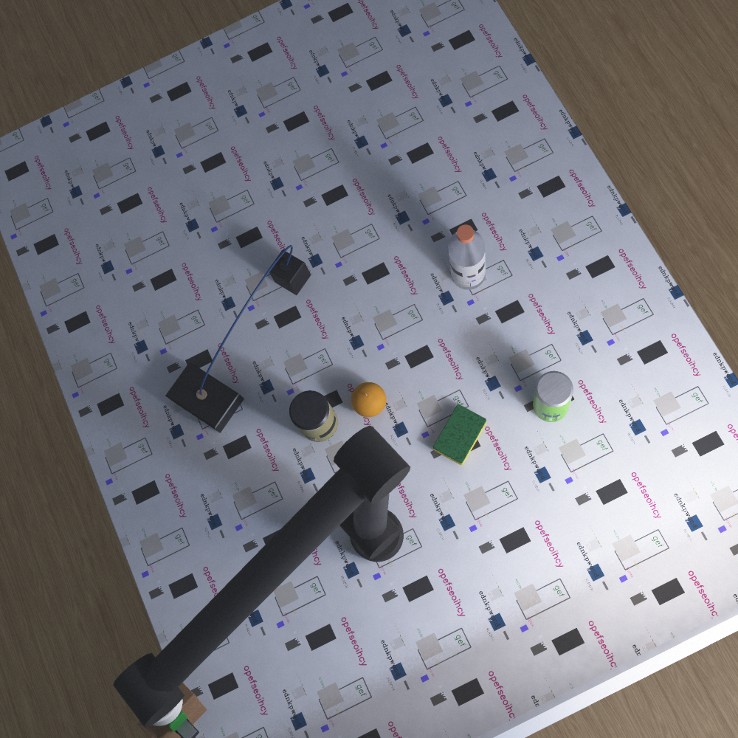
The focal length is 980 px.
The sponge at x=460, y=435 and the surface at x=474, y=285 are one foot apart.
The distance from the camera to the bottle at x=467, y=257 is six feet.
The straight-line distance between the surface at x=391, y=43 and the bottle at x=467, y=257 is two feet.
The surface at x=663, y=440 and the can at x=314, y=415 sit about two feet from each other.
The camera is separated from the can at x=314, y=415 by six feet.
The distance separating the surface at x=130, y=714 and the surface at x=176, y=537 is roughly three feet.
